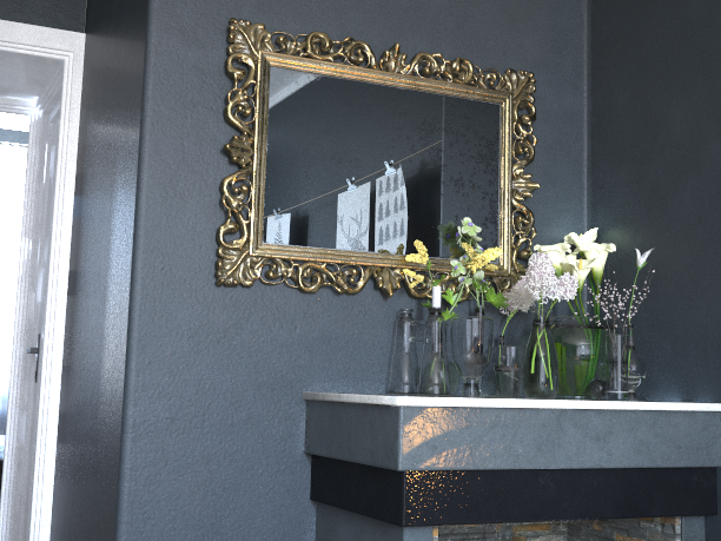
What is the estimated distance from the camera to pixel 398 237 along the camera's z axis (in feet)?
10.3

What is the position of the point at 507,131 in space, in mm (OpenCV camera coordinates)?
(472, -448, 3337)

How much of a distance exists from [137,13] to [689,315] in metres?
1.84

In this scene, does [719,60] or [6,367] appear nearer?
[719,60]

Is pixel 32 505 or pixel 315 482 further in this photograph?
pixel 32 505

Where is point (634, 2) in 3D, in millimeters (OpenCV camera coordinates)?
(884, -863, 3323)

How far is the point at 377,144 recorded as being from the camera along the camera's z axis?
3.15 meters

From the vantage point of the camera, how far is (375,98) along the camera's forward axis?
3162 millimetres

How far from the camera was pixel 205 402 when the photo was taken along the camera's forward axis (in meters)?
2.89

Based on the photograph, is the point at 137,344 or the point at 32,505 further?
the point at 32,505

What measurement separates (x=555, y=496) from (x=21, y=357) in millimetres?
2839

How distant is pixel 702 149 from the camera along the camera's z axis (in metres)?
2.99

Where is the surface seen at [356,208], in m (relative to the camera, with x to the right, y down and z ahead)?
(-0.01, -0.19, 3.11)

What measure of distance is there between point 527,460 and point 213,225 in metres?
1.07

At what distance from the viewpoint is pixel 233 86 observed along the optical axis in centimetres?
296

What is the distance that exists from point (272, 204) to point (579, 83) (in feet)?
3.95

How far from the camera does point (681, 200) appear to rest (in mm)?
3060

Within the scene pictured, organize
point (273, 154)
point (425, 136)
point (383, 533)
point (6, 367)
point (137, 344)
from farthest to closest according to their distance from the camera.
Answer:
1. point (6, 367)
2. point (425, 136)
3. point (273, 154)
4. point (137, 344)
5. point (383, 533)

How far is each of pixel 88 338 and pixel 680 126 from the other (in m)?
1.95

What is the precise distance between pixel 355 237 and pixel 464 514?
93cm

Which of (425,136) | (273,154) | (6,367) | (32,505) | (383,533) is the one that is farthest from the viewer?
(6,367)

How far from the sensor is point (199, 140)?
295 cm

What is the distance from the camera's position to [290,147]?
3.03 metres
